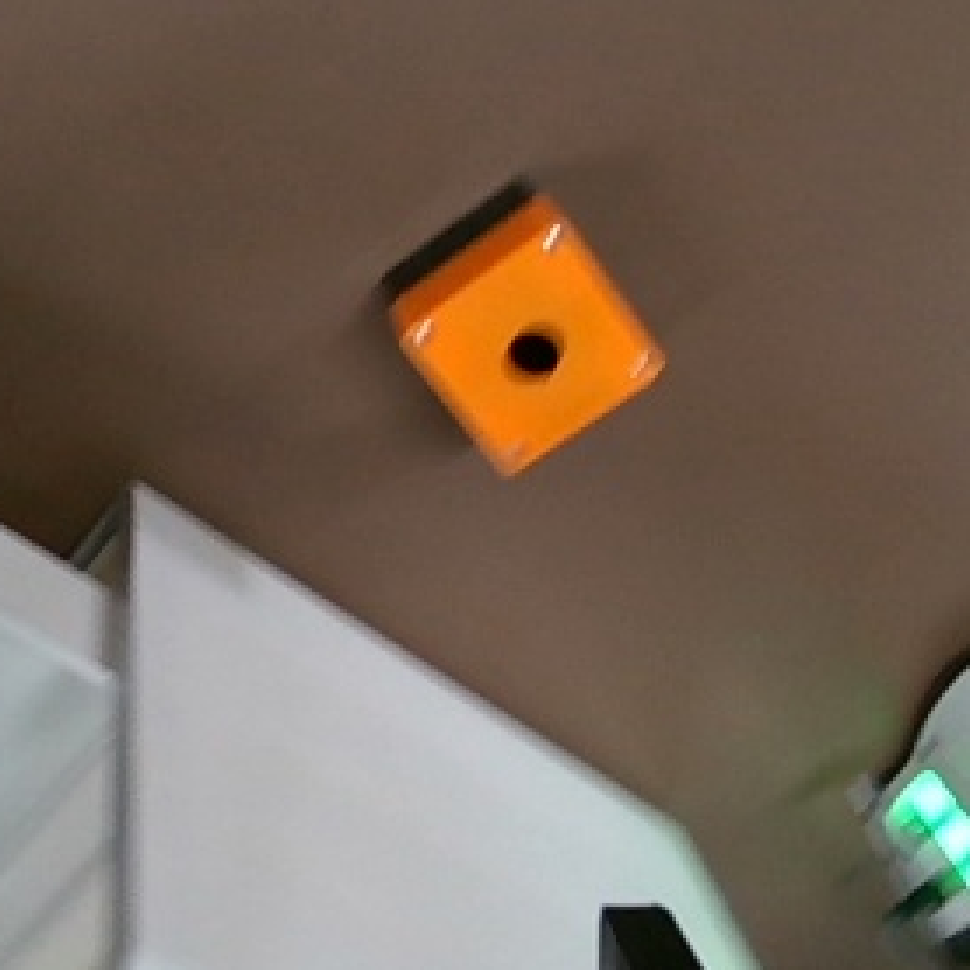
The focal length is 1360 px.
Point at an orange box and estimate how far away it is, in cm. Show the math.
Pixel: (513, 320)
Edge pixels: (434, 388), (600, 270)
Apparent span = √((600 - 434)² + (388 - 270)²) = 204 px
True span ≈ 7.5 cm
Distance from the camera = focal length · true span / apparent span = 1360 · 7.5 / 204 = 50.0 cm
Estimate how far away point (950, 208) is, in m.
0.563
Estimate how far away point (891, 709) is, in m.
0.687
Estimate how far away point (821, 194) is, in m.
0.557
